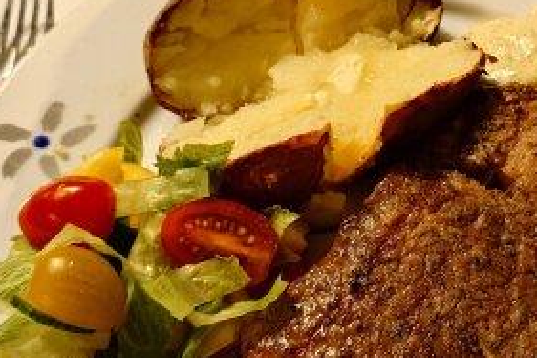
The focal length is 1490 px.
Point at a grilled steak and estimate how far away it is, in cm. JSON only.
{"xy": [469, 318], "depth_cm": 42.9}
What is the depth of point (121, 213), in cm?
45.4
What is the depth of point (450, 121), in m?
0.479
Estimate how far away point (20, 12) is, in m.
0.554
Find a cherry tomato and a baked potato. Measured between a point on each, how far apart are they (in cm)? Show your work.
Cherry tomato: pixel (220, 236), depth ≈ 44.2 cm
Baked potato: pixel (331, 115), depth ≈ 46.9 cm
Gap across the image ≈ 4.8 cm
Depth gap = 46.9 - 44.2 = 2.7 cm
Total distance = √(gap across the image² + depth gap²) = √(4.8² + 2.7²) = 5.5 cm
